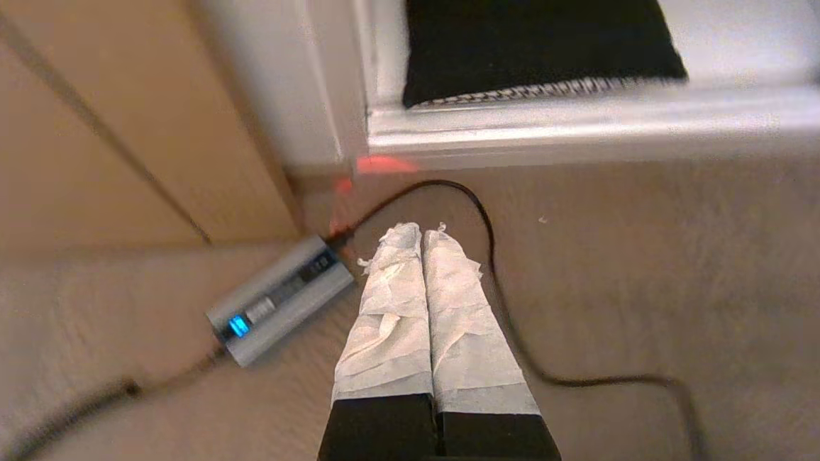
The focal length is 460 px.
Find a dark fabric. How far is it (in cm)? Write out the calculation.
Pixel: (489, 45)
Edges: (410, 53), (677, 53)
Size in pixels = 677 - 410 = 267 px
Actual size: about 41.2 cm
Depth = focal length * actual size / size in pixels = 460 * 41.2 / 267 = 71.0 cm
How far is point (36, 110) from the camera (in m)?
0.489
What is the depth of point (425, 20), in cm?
76.7
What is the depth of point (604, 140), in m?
0.766
